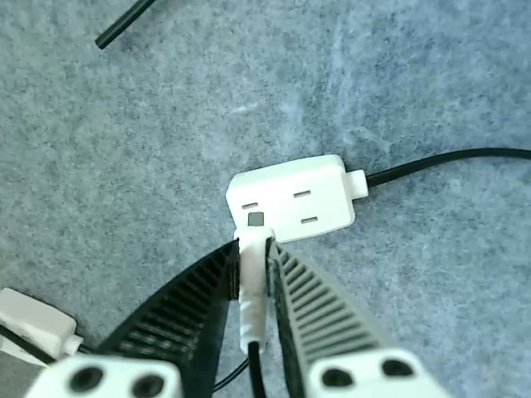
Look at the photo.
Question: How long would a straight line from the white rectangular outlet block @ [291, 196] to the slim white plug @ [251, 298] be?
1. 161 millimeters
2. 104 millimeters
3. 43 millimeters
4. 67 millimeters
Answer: 3.

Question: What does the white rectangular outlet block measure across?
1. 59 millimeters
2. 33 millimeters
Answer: 2.

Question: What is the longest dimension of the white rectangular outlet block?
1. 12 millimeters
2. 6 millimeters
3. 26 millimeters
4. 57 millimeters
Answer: 4.

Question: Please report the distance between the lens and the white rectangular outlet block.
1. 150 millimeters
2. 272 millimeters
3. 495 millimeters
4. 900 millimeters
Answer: 1.

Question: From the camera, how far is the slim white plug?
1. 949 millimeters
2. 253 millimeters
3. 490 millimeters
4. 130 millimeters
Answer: 4.

